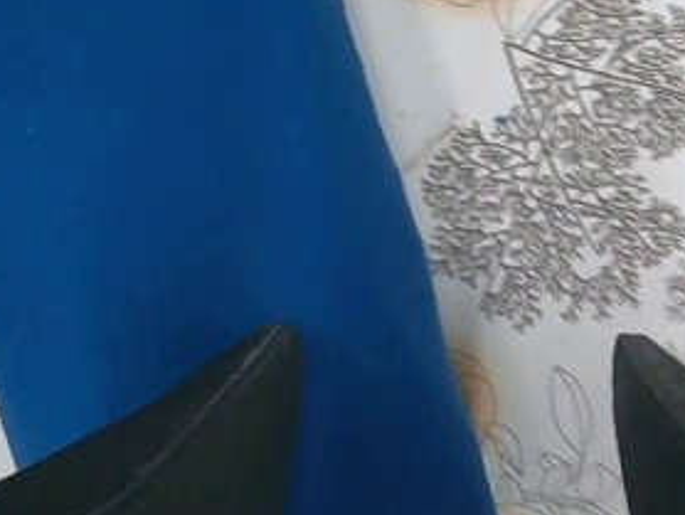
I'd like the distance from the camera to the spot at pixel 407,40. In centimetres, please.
20.0
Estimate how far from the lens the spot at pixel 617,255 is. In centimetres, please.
20.7
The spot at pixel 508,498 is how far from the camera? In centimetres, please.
21.6
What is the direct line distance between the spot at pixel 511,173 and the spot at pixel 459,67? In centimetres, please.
2.5
